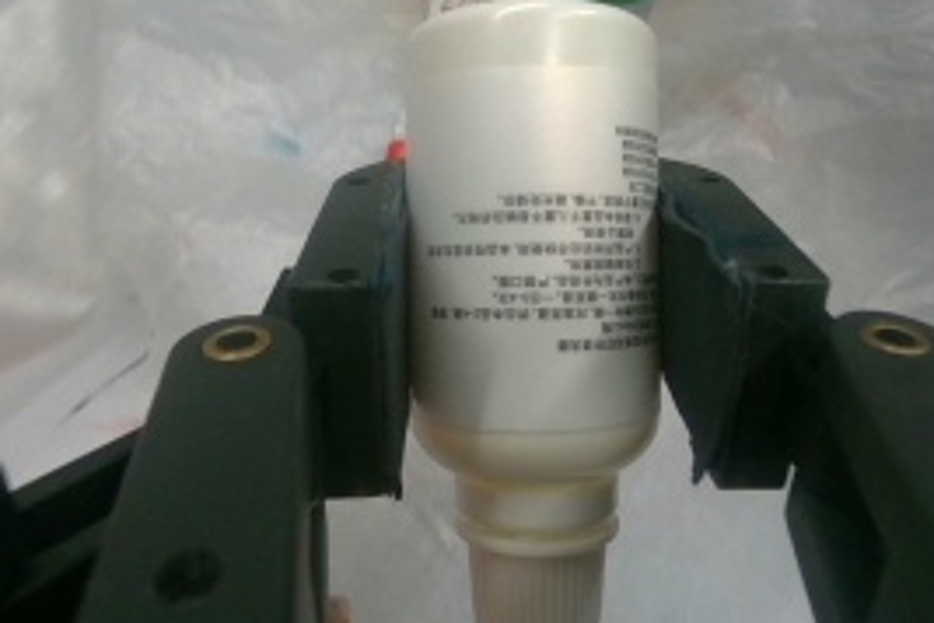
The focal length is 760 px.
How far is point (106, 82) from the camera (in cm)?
22.9
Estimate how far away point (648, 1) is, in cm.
20.9
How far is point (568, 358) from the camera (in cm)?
7.7
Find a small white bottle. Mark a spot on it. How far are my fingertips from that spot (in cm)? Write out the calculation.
Where the fingertips would meet: pixel (520, 240), depth ≈ 10.8 cm
Small white bottle: pixel (529, 71), depth ≈ 7.8 cm
Ahead = object depth − fingertip depth = 7.8 − 10.8 = -3.0 cm
Right of the fingertips ≈ 0.0 cm
Down from the fingertips ≈ -1.6 cm
Total distance = √(ahead² + right² + down²) = √((-3.0)² + 0.0² + (-1.6)²) = 3.4 cm
